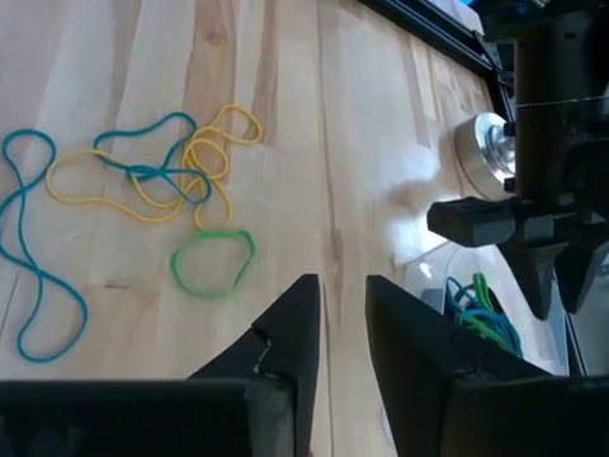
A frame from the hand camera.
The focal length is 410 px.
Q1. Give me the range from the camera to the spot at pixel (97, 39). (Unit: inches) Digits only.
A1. 12.2

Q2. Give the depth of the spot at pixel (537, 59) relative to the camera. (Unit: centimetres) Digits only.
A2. 25.1

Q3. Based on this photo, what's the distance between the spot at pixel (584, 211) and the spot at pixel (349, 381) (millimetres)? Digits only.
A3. 206

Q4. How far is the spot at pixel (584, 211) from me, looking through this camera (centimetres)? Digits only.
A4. 26.3

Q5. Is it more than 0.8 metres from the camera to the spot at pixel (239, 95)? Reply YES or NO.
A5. NO

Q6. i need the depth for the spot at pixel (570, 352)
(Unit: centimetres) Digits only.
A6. 50.1

